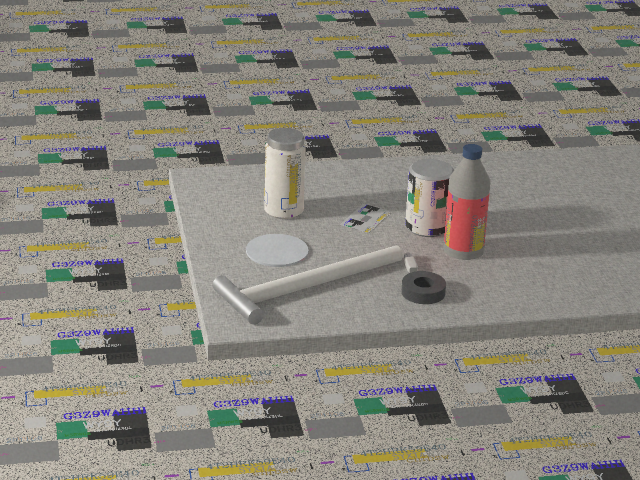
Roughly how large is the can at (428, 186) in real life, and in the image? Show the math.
Actual size: about 12.6 cm
Edge pixels: (421, 235), (432, 159)
Apparent size = sqrt((432 - 421)^2 + (235 - 159)^2) = 77 px
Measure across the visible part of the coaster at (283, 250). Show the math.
Actual size: about 9.8 cm
Edge pixels: (246, 250), (307, 250)
Apparent size = 307 - 246 = 61 px
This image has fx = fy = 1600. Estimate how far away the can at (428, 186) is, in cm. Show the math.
Depth = focal length * actual size / apparent size = 1600 * 12.6 / 77 = 261.8 cm
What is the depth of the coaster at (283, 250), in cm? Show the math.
Depth = focal length * actual size / apparent size = 1600 * 9.8 / 61 = 257.0 cm
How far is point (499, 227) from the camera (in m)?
2.66
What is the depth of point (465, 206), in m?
2.52
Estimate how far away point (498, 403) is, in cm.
360.1
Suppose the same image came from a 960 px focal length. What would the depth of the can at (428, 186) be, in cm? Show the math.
Depth = focal length * actual size / apparent size = 960 * 12.6 / 77 = 157.1 cm
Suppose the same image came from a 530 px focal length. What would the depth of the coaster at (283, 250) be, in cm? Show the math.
Depth = focal length * actual size / apparent size = 530 * 9.8 / 61 = 85.1 cm
